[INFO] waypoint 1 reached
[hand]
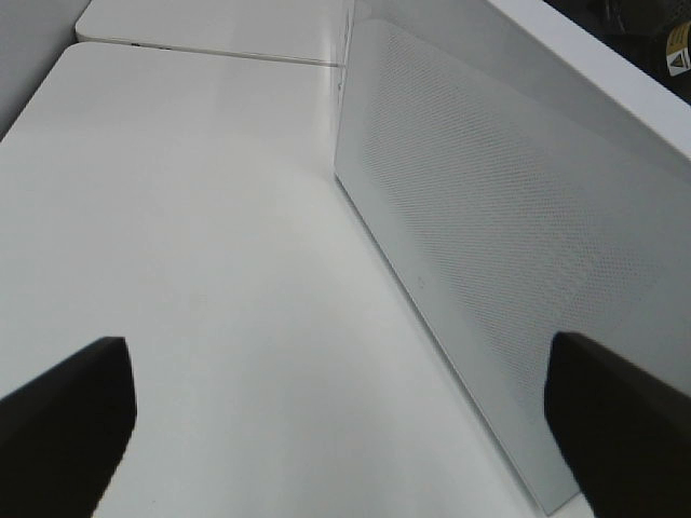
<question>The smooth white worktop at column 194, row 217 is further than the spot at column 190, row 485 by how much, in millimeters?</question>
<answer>147</answer>
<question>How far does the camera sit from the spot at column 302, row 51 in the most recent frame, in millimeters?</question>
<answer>684</answer>
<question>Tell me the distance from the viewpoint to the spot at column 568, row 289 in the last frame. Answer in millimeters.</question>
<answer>270</answer>
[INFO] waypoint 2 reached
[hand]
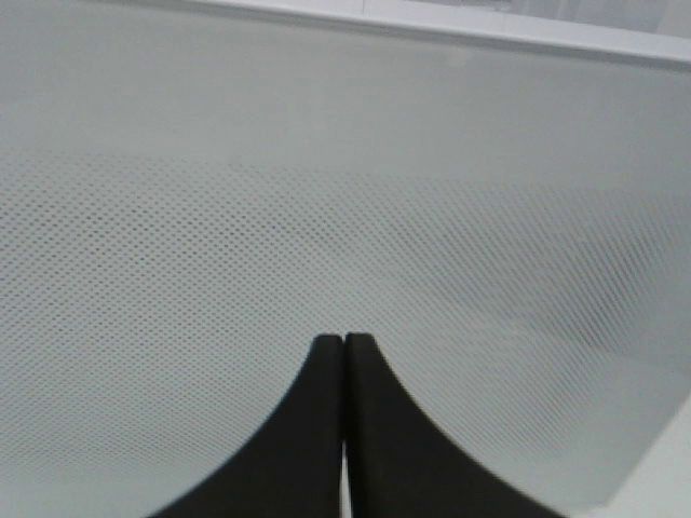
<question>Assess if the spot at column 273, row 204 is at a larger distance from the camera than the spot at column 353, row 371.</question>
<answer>yes</answer>
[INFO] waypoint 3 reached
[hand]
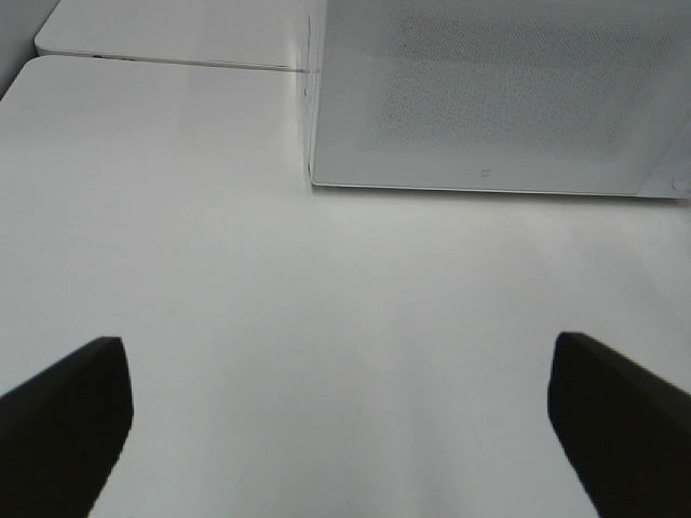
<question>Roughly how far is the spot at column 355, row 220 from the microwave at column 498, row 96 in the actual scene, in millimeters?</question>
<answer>168</answer>
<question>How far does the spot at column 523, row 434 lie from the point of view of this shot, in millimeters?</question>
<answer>377</answer>
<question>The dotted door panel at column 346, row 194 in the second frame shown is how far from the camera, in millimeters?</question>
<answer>307</answer>
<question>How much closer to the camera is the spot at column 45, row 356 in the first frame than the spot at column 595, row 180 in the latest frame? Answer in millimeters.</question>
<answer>154</answer>
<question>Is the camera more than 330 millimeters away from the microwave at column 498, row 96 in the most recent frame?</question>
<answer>yes</answer>
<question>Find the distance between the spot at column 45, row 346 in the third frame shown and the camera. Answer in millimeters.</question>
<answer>395</answer>
